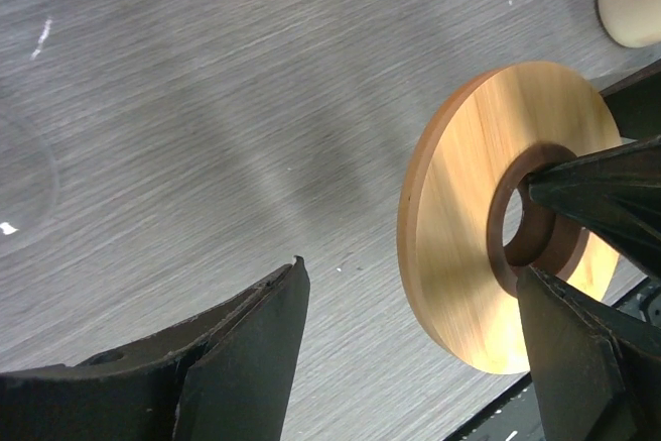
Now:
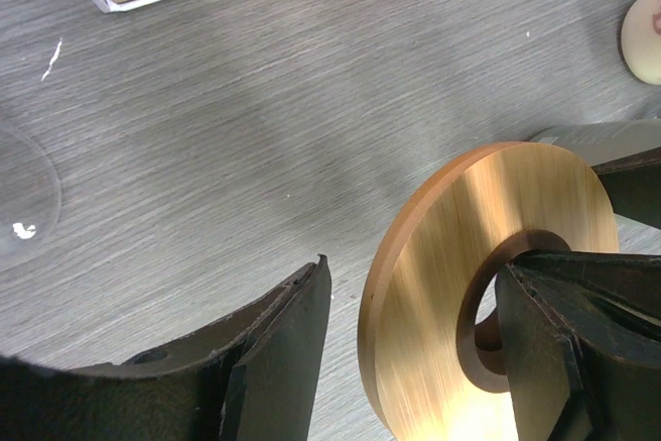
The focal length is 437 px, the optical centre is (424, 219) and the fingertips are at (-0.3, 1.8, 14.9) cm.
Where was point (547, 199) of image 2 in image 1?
[557, 114]
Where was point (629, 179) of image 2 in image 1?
[631, 95]
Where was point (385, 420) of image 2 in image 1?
[439, 338]
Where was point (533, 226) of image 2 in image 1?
[546, 140]
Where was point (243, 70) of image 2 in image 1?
[236, 44]
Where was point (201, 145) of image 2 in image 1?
[198, 121]
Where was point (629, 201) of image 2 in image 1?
[633, 120]
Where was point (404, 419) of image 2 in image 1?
[453, 333]
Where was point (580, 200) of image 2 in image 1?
[587, 115]
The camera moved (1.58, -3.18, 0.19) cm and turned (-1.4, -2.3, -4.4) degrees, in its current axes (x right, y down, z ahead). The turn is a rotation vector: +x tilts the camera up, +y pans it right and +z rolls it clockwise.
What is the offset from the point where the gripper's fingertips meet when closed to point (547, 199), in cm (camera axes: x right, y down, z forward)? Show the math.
In image 1: (557, 114)
Lens distortion: small
Without the rotation = (557, 114) rotated by (1.4, 2.3, 4.4) degrees = (586, 113)
Shift in y = 113 - 199 = -86 px
Pixels from centre = 113 - 219 = -106 px
Depth = (focal length * move down - pixels from centre * move ahead) / shift = (437 * (-3.18) - (-106) * 0.19) / (-86) = (-1389.66 - (-20.14)) / (-86) = -1369.52 / (-86) = 15.9 cm
Right of the camera = (x - centre x) * depth / focal length = (547 - 424) * 15.9 / 437 = 4.5 cm
Down from the camera = (y - centre y) * depth / focal length = (199 - 219) * 15.9 / 437 = -0.7 cm
From the fingertips = (right, down, depth) - fingertips = (4.5, -0.7, 15.9) - (-0.3, 1.8, 14.9) = (4.8, -2.5, 1.0) cm
Between the fingers? no
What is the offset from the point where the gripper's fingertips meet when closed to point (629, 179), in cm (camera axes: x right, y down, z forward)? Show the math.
In image 1: (631, 95)
Lens distortion: small
Without the rotation = (631, 95) rotated by (1.4, 2.3, 4.4) degrees = (664, 98)
Shift in y = 98 - 179 = -81 px
Pixels from centre = 98 - 219 = -121 px
Depth = (focal length * move down - pixels from centre * move ahead) / shift = (437 * (-3.18) - (-121) * 0.19) / (-81) = (-1389.66 - (-22.99)) / (-81) = -1366.67 / (-81) = 16.9 cm
Right of the camera = (x - centre x) * depth / focal length = (629 - 424) * 16.9 / 437 = 7.9 cm
Down from the camera = (y - centre y) * depth / focal length = (179 - 219) * 16.9 / 437 = -1.5 cm
From the fingertips = (right, down, depth) - fingertips = (7.9, -1.5, 16.9) - (-0.3, 1.8, 14.9) = (8.2, -3.3, 2.0) cm
Between the fingers? no
